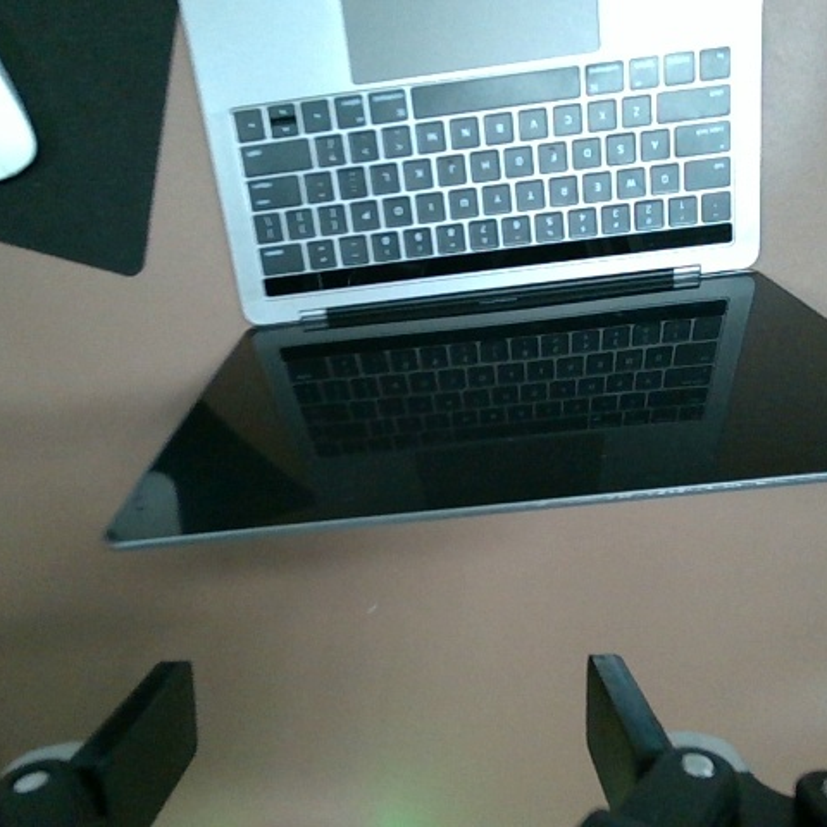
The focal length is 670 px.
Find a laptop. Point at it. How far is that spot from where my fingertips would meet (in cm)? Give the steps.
Where the fingertips would meet: pixel (394, 673), depth ≈ 16.4 cm
Laptop: pixel (421, 154), depth ≈ 37.0 cm
Forward = object depth − fingertip depth = 37.0 − 16.4 = 20.6 cm
Right of the fingertips ≈ 0.2 cm
Down from the fingertips ≈ -21.1 cm
Straight-line distance = √(forward² + right² + down²) = √(20.6² + 0.2² + (-21.1)²) = 29.5 cm
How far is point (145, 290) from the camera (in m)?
0.402
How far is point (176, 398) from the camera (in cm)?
42.2
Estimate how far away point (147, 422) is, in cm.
42.7
